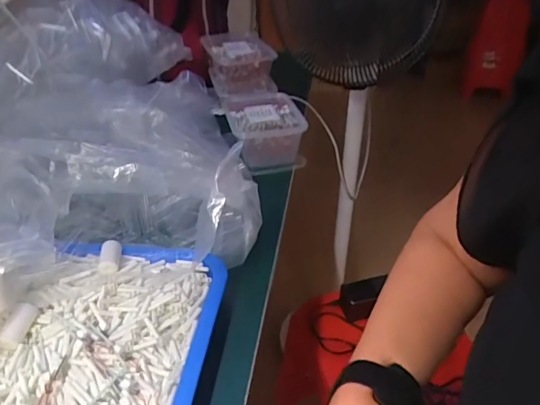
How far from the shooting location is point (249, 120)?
732 millimetres

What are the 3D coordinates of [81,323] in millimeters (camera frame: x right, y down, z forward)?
(-174, 112, 426)

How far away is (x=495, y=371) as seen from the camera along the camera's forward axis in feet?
0.976

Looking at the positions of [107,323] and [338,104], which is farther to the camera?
[338,104]

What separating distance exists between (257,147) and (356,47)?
0.398 metres

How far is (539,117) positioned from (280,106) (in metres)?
0.524

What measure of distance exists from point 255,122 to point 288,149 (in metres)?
0.067

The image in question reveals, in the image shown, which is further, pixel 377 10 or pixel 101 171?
pixel 377 10

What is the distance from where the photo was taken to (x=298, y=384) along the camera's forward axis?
3.435 feet

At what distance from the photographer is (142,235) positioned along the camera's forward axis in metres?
0.563

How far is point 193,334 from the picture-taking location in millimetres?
422

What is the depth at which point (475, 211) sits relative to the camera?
13.19 inches

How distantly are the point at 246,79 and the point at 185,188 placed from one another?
0.410 meters

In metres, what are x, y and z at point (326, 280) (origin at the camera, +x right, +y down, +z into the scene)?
(0.195, 0.272, 1.607)

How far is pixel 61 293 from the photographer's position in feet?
1.503

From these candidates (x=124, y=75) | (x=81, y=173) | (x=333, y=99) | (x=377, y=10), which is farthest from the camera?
(x=333, y=99)

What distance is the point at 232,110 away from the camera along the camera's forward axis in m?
0.754

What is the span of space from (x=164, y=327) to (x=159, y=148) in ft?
0.818

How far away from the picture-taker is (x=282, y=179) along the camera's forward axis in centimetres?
72.9

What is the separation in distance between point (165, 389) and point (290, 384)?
0.718m

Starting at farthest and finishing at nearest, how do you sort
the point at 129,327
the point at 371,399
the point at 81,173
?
1. the point at 81,173
2. the point at 129,327
3. the point at 371,399

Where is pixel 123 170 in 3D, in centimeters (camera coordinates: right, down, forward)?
(-15.0, -3.3, 47.4)

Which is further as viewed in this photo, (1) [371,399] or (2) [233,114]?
(2) [233,114]
